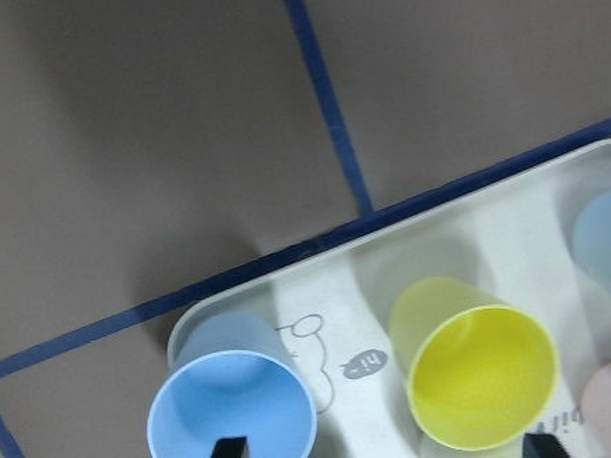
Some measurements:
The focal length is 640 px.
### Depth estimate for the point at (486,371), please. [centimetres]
About 33.6 cm.

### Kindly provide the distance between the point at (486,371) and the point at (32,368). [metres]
About 0.246 m, straight-line.

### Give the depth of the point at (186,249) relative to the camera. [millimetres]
Its depth is about 356 mm.

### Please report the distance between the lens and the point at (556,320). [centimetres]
38.6 cm from the camera.

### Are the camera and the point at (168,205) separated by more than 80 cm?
No.

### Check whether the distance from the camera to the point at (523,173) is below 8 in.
No.

